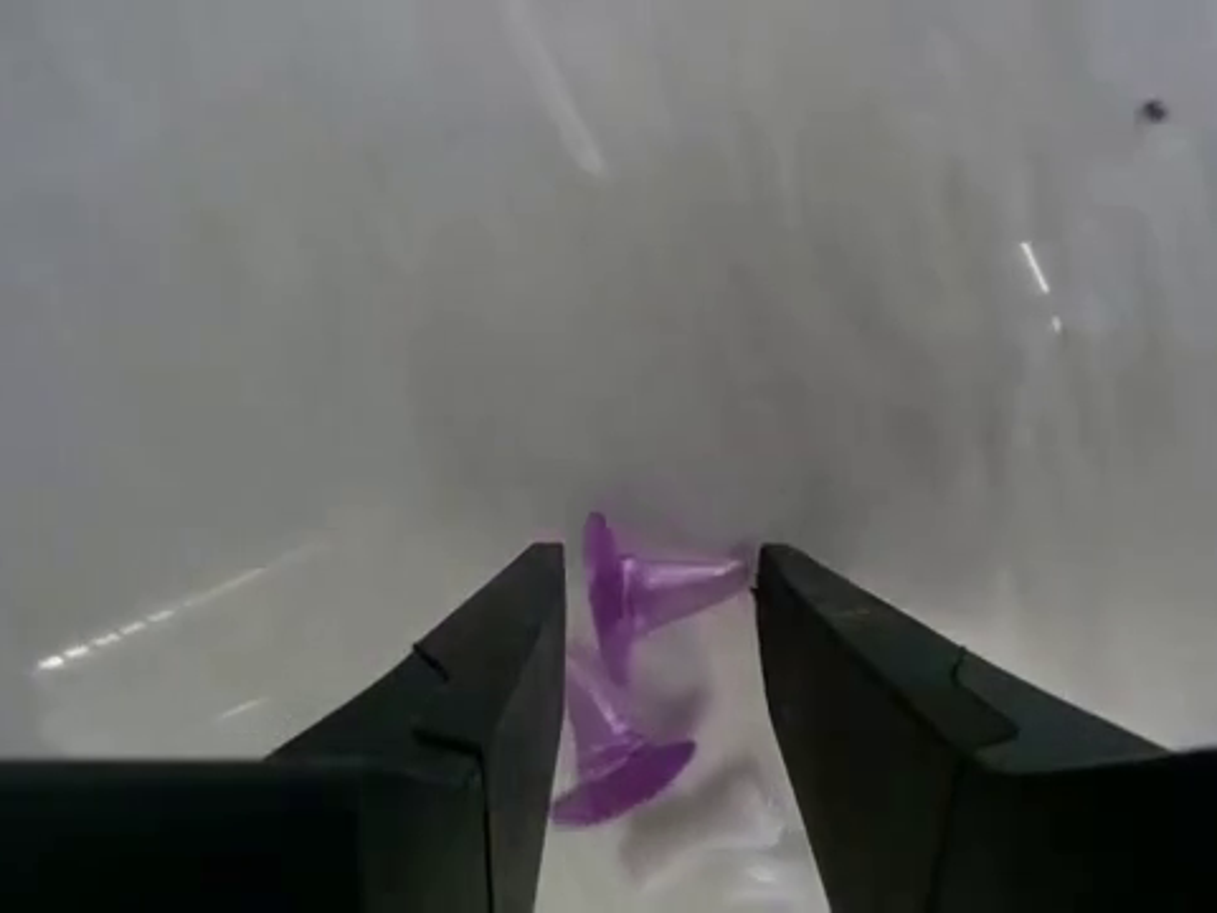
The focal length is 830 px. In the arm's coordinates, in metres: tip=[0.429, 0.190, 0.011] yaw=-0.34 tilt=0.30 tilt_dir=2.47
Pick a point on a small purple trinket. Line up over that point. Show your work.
Small purple trinket: pixel (645, 589)
Spot straight below the gripper: (685, 581)
Error right in the image ≈ -0.005 m
Error up in the image ≈ -0.002 m
Image right, in the arm's axes = (cos(yaw), sin(yaw)) = (cos(-0.34), sin(-0.34)) = (0.943, -0.333)
Image up, in the arm's axes = (-sin(yaw), cos(yaw)) = (0.333, 0.943)
Move = error right × image right + error up × image up = -0.005 × (0.943, -0.333) + (-0.002) × (0.333, 0.943) = (-0.005, 0.000) m
Target = tip + move = (0.429, 0.190) + (-0.005, 0.000) = (0.424, 0.190) m
Length of the move = √((-0.005)² + 0.000²) = 0.005 m
Lined up already (within 0.02 m)? 0.005 < 0.02, so yes
